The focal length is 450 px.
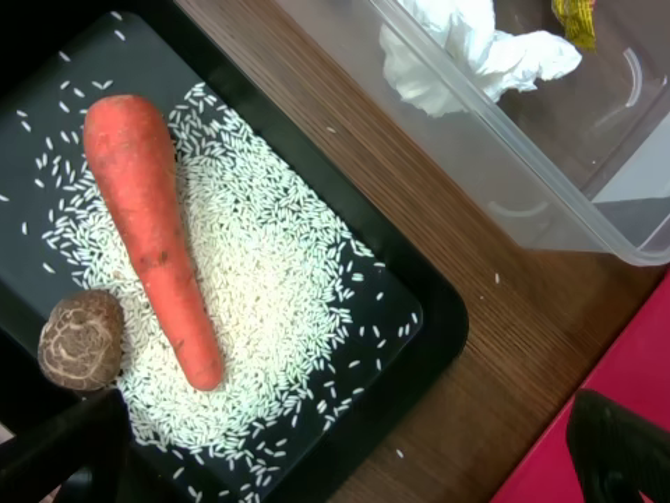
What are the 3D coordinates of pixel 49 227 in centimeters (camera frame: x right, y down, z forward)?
(-14.8, -1.3, 24.0)

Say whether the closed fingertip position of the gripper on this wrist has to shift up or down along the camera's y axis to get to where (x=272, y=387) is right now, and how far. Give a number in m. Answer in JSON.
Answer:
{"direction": "down", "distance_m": 0.041}

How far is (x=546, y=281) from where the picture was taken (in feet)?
0.917

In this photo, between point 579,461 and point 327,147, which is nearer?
point 579,461

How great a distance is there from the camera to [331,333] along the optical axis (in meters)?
0.257

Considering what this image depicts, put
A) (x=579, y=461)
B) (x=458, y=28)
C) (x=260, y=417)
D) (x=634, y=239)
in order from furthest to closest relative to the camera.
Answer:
(x=260, y=417), (x=458, y=28), (x=634, y=239), (x=579, y=461)

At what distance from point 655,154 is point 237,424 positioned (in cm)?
27.3

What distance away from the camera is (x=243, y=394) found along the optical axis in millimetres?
249

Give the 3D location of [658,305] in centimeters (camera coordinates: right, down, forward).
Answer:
(21.3, 3.5, 28.7)

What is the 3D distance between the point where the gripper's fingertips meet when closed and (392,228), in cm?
14.4

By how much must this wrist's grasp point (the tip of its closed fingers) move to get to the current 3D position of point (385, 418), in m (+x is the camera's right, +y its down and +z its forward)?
(0.023, 0.052, 0.136)

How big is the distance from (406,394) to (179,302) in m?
0.124

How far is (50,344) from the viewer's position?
21.2cm

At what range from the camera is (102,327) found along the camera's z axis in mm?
221

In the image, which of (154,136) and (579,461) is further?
(154,136)

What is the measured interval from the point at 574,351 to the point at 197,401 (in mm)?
229

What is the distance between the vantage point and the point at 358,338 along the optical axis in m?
0.259

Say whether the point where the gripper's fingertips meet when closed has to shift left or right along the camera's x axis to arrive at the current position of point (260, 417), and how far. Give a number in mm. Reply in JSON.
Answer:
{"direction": "left", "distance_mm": 44}

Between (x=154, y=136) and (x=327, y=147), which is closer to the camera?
(x=154, y=136)

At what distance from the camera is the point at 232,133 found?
256 mm

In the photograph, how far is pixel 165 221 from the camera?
0.221 m

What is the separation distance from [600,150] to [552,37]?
9.1cm

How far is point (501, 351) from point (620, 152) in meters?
0.147

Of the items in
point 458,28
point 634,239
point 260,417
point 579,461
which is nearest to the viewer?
point 579,461

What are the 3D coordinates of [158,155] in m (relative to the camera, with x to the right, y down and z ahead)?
(-0.084, -0.046, 0.220)

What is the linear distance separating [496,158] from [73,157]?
0.218m

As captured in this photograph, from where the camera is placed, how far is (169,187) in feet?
0.740
